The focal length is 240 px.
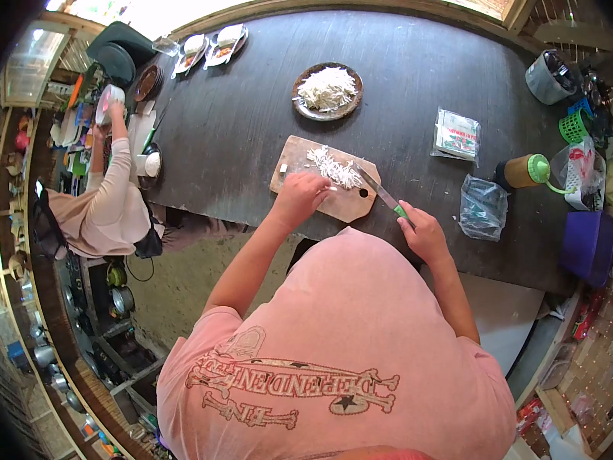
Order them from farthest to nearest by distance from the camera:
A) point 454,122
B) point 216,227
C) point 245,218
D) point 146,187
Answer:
point 216,227 → point 146,187 → point 245,218 → point 454,122

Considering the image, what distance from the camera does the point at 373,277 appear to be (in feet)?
1.117

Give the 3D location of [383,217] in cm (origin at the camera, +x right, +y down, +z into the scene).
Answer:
(19.2, -3.2, 57.0)

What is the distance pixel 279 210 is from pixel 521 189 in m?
0.653

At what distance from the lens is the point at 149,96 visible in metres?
0.812

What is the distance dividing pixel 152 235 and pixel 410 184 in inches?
40.43

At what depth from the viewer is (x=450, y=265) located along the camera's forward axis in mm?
433

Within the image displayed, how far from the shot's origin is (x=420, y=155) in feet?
1.717

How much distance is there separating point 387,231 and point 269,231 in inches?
11.50

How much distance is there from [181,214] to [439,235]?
3.374 feet

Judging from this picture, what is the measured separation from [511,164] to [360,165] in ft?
1.263

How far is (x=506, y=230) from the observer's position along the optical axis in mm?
461

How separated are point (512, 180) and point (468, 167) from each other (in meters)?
0.129

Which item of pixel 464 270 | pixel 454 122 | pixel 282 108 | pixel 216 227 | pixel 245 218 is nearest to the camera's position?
pixel 454 122

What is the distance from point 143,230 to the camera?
0.831 m

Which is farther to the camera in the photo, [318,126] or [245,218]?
[245,218]

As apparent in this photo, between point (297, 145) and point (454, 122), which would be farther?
point (297, 145)

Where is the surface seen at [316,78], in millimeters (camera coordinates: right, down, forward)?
(20, -417, 551)

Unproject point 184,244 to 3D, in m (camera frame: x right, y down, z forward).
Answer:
(-0.615, 0.067, 1.068)

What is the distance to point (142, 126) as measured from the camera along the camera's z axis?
0.842 m

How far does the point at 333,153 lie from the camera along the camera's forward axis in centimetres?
57.1

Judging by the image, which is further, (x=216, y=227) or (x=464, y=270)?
(x=216, y=227)

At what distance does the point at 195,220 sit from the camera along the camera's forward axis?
1070 mm
